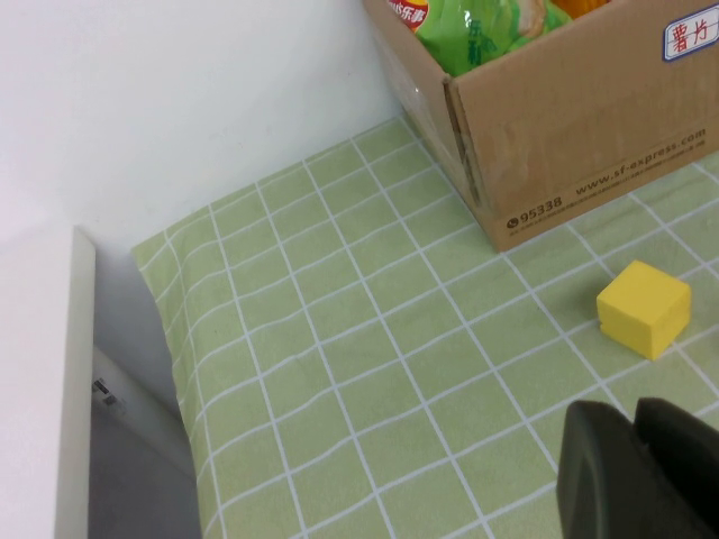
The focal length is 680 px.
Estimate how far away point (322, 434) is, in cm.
44.1
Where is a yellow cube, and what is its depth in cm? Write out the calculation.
Position in the image: (643, 309)
Opposite edges: (606, 286), (682, 330)
Span in pixels = √((682 − 606)² + (330 − 286)²) = 88 px
True span ≈ 5.1 cm
Distance = focal length × true span ÷ span in pixels = 680 × 5.1 ÷ 88 = 39.4 cm
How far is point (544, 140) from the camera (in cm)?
41.9
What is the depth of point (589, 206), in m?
0.481
